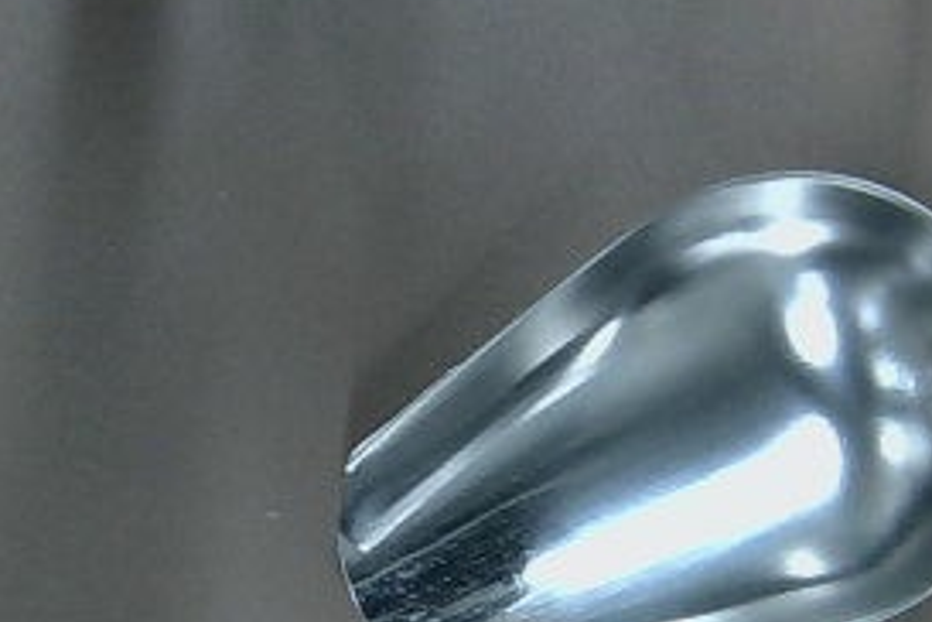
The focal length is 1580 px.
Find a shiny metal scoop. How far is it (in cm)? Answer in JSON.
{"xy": [742, 442], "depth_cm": 34.5}
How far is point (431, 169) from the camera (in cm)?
37.3
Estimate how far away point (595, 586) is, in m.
0.351
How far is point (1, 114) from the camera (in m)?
0.378
